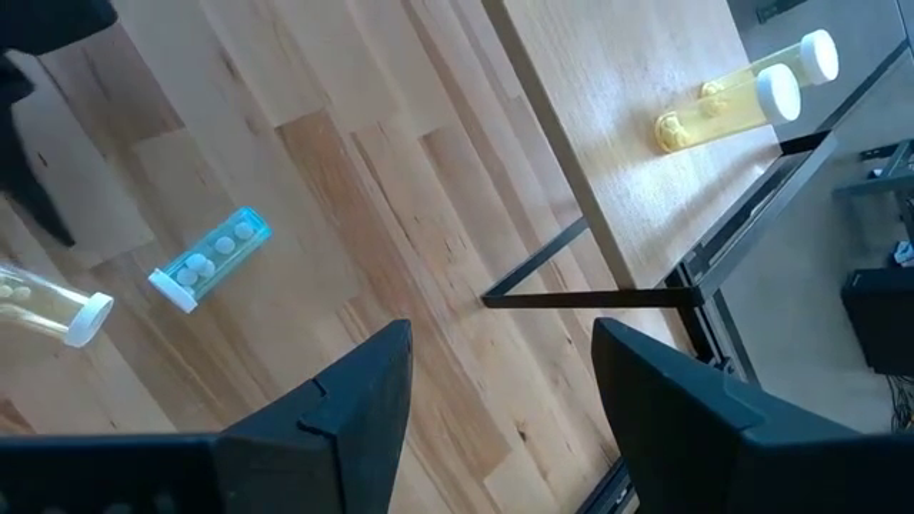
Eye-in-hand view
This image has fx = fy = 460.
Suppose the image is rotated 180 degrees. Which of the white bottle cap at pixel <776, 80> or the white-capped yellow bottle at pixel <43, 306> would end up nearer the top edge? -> The white-capped yellow bottle
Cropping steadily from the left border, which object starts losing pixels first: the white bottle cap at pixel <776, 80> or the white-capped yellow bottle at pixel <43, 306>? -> The white-capped yellow bottle
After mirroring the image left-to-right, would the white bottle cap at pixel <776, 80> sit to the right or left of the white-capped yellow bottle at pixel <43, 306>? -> Left
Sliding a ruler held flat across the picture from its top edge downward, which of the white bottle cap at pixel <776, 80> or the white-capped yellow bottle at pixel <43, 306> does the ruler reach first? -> The white bottle cap
